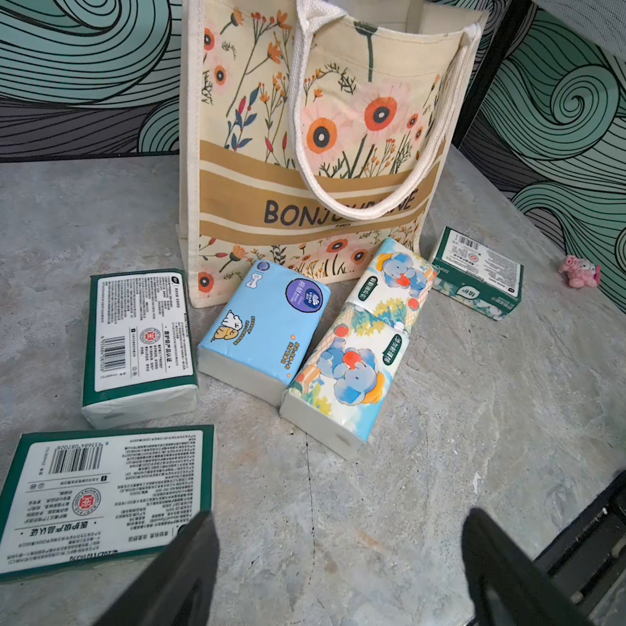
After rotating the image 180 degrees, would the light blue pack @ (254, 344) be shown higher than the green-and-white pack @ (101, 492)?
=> no
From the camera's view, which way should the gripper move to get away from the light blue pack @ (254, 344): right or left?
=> right
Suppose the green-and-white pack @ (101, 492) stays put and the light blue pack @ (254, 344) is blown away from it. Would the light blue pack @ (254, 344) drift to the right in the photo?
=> yes
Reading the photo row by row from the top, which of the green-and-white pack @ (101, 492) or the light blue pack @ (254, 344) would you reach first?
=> the light blue pack
